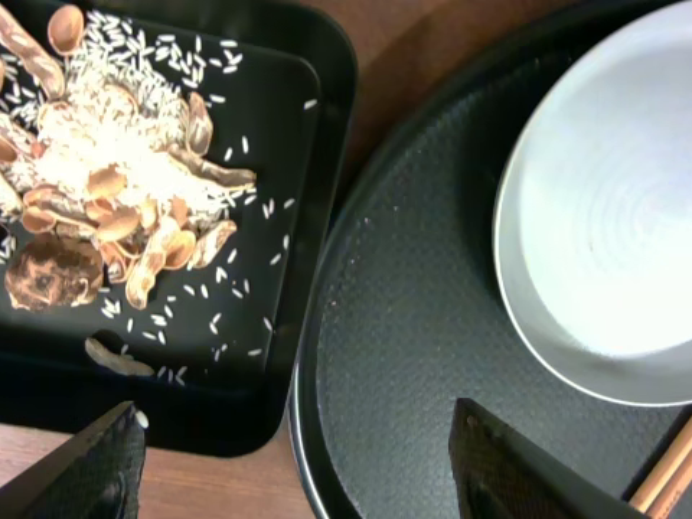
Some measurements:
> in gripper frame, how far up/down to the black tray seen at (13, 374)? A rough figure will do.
8 cm down
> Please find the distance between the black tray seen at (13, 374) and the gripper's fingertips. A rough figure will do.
19 cm
